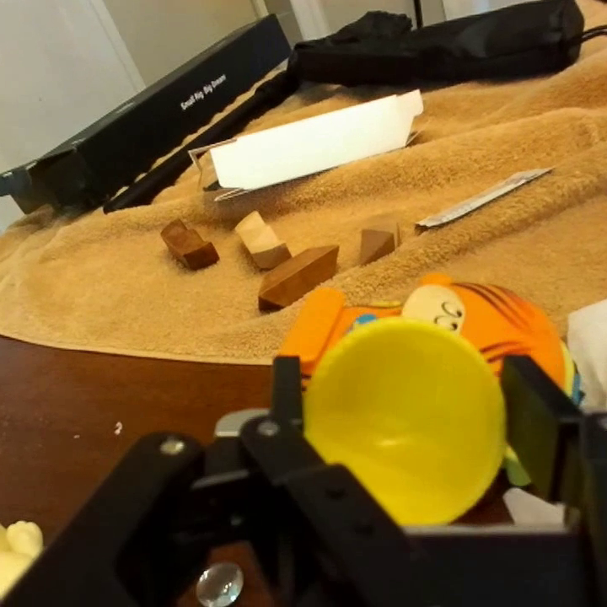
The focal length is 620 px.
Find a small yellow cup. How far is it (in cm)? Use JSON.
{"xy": [402, 399], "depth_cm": 16.6}
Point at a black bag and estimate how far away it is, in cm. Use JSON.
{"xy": [518, 40], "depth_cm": 53.8}
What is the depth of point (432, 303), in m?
0.252
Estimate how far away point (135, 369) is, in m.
0.429
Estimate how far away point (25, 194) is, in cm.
69.7
